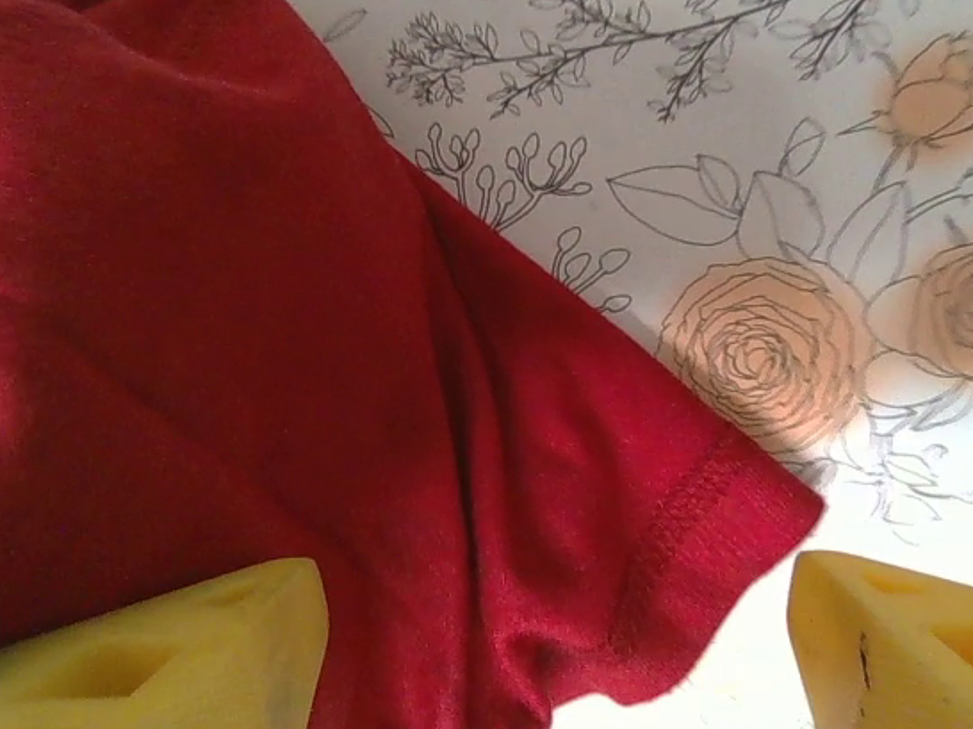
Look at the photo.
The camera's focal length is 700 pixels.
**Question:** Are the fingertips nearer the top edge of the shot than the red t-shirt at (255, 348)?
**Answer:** no

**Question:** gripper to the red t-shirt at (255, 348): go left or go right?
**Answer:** left

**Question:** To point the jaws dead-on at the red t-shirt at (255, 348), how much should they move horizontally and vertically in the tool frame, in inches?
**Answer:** left by 1.6 in / up by 1.1 in

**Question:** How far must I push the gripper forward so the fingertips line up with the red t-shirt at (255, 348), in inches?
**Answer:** 0.7 in

